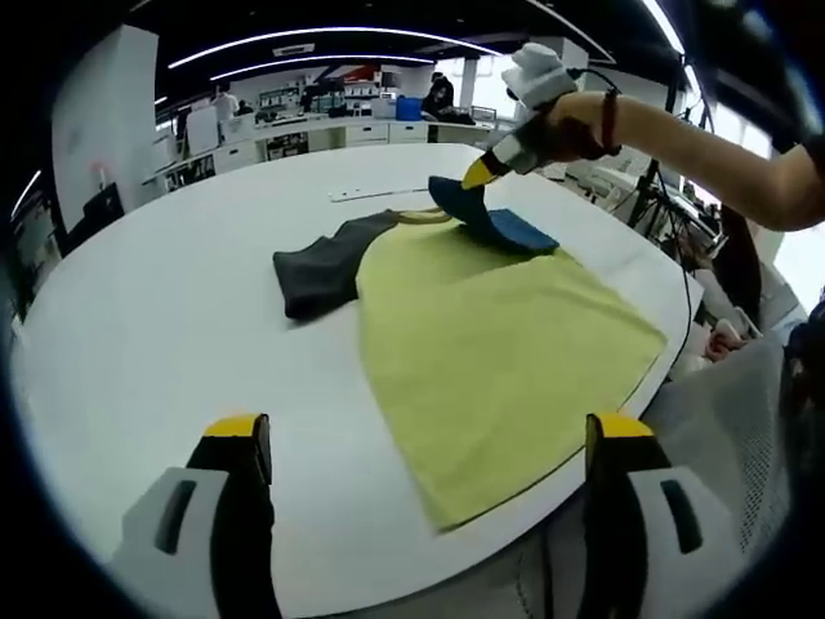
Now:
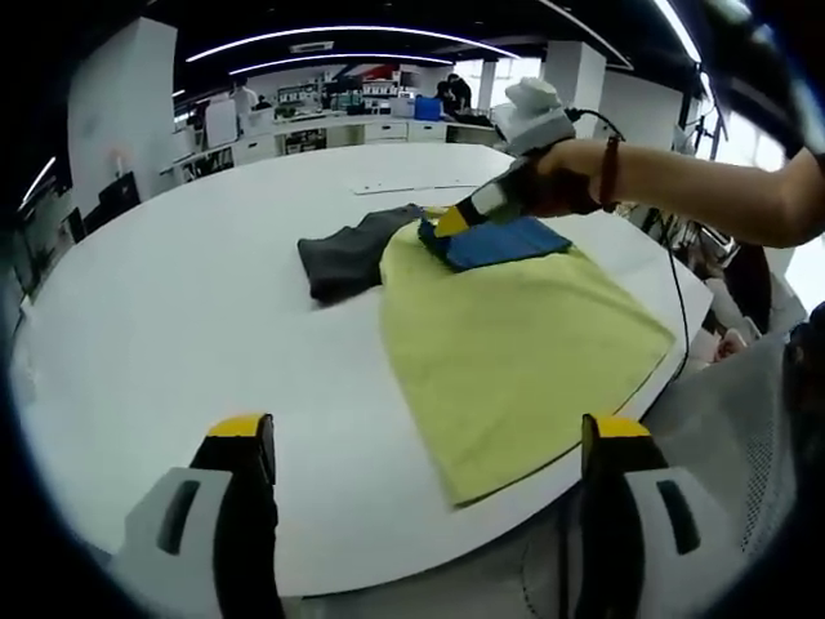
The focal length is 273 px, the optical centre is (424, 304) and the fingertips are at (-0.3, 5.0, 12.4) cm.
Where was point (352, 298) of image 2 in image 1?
[328, 315]
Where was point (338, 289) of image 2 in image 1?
[314, 306]
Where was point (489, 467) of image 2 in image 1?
[474, 488]
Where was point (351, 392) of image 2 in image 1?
[329, 414]
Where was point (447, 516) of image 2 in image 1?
[432, 540]
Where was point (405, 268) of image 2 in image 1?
[383, 279]
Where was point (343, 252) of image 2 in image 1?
[317, 266]
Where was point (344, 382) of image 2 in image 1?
[322, 404]
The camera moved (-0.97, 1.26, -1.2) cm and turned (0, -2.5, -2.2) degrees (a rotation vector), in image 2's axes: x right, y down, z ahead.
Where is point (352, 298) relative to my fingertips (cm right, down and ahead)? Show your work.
Match in image 1: (328, 315)
Lens distortion: too large to triangulate
Estimated depth ≈ 29.0 cm
Right of the camera ≈ -7.9 cm
Down from the camera ≈ -0.7 cm
From the fingertips = (right, down, depth) − fingertips = (-7.9, -0.7, 29.0) − (-0.3, 5.0, 12.4) = (-7.6, -5.7, 16.6) cm
Between the fingers? no
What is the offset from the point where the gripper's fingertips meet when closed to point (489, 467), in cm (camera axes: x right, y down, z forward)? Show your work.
Match in image 1: (474, 488)
Lens distortion: too large to triangulate
Estimated depth ≈ 16.9 cm
Right of the camera ≈ 4.7 cm
Down from the camera ≈ 11.8 cm
From the fingertips = (right, down, depth) − fingertips = (4.7, 11.8, 16.9) − (-0.3, 5.0, 12.4) = (5.0, 6.8, 4.5) cm
Between the fingers? no
